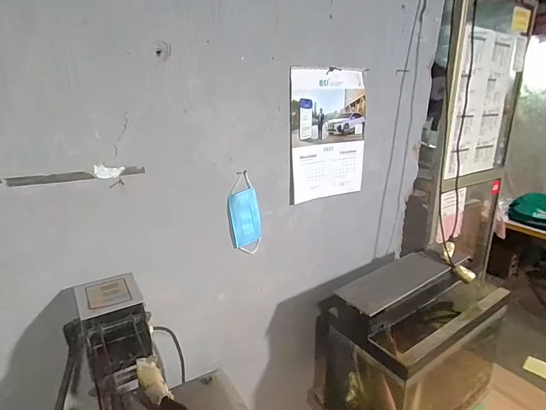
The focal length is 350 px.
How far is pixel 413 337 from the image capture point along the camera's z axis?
140.4cm

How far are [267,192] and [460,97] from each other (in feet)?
3.014

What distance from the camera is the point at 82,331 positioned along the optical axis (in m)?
0.732

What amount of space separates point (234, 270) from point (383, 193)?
70.6cm

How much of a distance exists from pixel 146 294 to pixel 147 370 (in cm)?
29.9

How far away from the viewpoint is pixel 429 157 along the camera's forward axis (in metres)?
1.816

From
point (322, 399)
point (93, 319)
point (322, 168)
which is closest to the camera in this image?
point (93, 319)

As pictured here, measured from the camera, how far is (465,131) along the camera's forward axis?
1.575 m

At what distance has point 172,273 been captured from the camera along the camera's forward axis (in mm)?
955

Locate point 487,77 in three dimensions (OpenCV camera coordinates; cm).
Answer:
(92.6, -55.0, 150.9)

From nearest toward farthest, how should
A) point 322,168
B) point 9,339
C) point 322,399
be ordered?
point 9,339, point 322,168, point 322,399

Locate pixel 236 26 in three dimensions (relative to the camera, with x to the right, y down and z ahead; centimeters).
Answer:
(-9.6, -47.1, 92.2)

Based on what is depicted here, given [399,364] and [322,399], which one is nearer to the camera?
[399,364]

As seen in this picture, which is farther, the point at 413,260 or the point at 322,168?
the point at 413,260

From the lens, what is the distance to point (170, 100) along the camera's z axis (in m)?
0.873

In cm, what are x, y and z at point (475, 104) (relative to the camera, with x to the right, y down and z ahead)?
(90.5, -45.0, 156.3)

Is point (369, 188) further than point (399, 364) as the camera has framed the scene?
Yes

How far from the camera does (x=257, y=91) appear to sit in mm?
1010

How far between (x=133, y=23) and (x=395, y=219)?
1.240 m

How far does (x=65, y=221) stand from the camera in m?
0.806

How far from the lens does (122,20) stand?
76.9cm

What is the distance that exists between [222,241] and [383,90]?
82.2 cm

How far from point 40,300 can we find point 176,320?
32.8 centimetres
